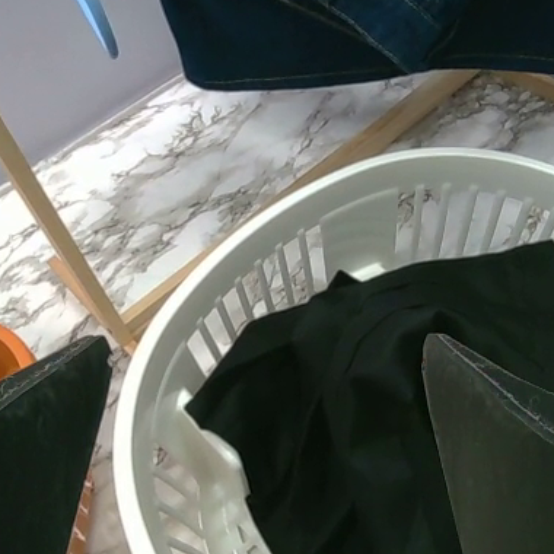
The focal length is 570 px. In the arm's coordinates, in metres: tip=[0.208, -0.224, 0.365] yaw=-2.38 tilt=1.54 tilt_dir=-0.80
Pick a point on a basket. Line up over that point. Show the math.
Basket: pixel (395, 210)
Spot straight below the gripper: (305, 547)
Gap right in the picture ≈ 0.082 m
Gap up in the picture ≈ 0.270 m
Picture right, in the arm's axes = (cos(yaw), sin(yaw)) = (cos(-2.38), sin(-2.38)) = (-0.724, -0.690)
Picture up, in the arm's axes = (-sin(yaw), cos(yaw)) = (0.690, -0.724)
Move = gap right · picture right + gap up · picture up = 0.082 · (-0.724, -0.690) + 0.270 · (0.690, -0.724) = (0.127, -0.252) m
New position = tip + move = (0.208, -0.224) + (0.127, -0.252) = (0.335, -0.476) m
Distance to move = √(0.127² + (-0.252)²) = 0.282 m
Lined up already (within 0.02 m)? 0.282 ≥ 0.02, so no
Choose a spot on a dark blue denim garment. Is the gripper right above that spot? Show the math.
Dark blue denim garment: pixel (276, 3)
Spot straight below the gripper: (305, 547)
Gap right in the picture ≈ -0.011 m
Gap up in the picture ≈ 0.421 m
Picture right, in the arm's axes = (cos(yaw), sin(yaw)) = (cos(-2.38), sin(-2.38)) = (-0.724, -0.690)
Picture up, in the arm's axes = (-sin(yaw), cos(yaw)) = (0.690, -0.724)
Move = gap right · picture right + gap up · picture up = -0.011 · (-0.724, -0.690) + 0.421 · (0.690, -0.724) = (0.298, -0.297) m
New position = tip + move = (0.208, -0.224) + (0.298, -0.297) = (0.506, -0.521) m
Distance to move = √(0.298² + (-0.297)²) = 0.421 m
Lined up (within 0.02 m)? 0.421 ≥ 0.02, so no
